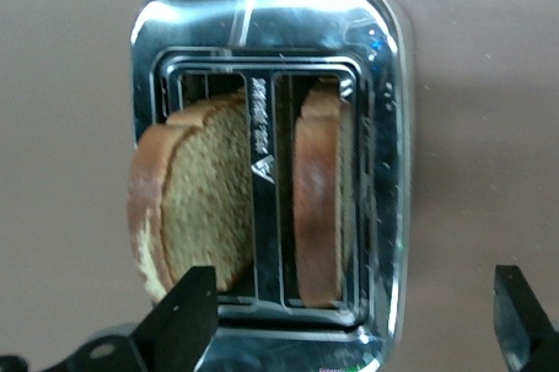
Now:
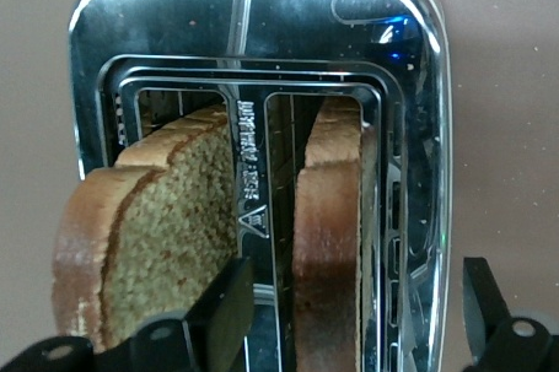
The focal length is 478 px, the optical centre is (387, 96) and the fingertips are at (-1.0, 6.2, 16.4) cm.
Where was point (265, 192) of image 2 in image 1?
[272, 147]
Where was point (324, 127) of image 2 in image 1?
[314, 96]
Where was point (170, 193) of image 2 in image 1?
[203, 145]
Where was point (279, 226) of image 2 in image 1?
[282, 177]
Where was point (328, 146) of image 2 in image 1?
[317, 107]
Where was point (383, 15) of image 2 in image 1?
[357, 18]
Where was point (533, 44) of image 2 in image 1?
[485, 52]
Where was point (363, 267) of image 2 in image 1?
[342, 200]
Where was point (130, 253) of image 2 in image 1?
[178, 181]
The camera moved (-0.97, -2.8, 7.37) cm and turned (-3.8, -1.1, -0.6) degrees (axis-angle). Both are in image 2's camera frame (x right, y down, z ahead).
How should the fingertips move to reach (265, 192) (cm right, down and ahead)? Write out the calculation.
In image 1: (272, 147)
Lens distortion: small
With the camera's turn undone = (272, 147) rotated by (3.8, 1.1, 0.6) degrees = (282, 114)
Parallax in y = 114 - 192 = -78 px
Pixels from centre = 114 - 96 = 18 px
Depth = (focal length * move down - pixels from centre * move ahead) / parallax = (478 * (-2.8) - 18 * 7.37) / (-78) = (-1338.4 - 132.66) / (-78) = -1471.06 / (-78) = 18.9 cm
Right of the camera = (x - centre x) * depth / focal length = (265 - 387) * 18.9 / 478 = -4.8 cm
Down from the camera = (y - centre y) * depth / focal length = (192 - 96) * 18.9 / 478 = 3.8 cm
From the fingertips = (right, down, depth) - fingertips = (-4.8, 3.8, 18.9) - (-1.0, 6.2, 16.4) = (-3.8, -2.4, 2.5) cm
Would the fingertips close on that exact spot? no
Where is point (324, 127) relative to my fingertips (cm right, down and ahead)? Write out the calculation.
In image 1: (314, 96)
Lens distortion: small
With the camera's turn undone = (314, 96) rotated by (3.8, 1.1, 0.6) degrees = (323, 64)
Parallax in y = 64 - 127 = -63 px
Pixels from centre = 64 - 96 = -32 px
Depth = (focal length * move down - pixels from centre * move ahead) / parallax = (478 * (-2.8) - (-32) * 7.37) / (-63) = (-1338.4 - (-235.84)) / (-63) = -1102.56 / (-63) = 17.5 cm
Right of the camera = (x - centre x) * depth / focal length = (324 - 387) * 17.5 / 478 = -2.3 cm
Down from the camera = (y - centre y) * depth / focal length = (127 - 96) * 17.5 / 478 = 1.1 cm
From the fingertips = (right, down, depth) - fingertips = (-2.3, 1.1, 17.5) - (-1.0, 6.2, 16.4) = (-1.3, -5.1, 1.1) cm
Would the fingertips close on that exact spot? no
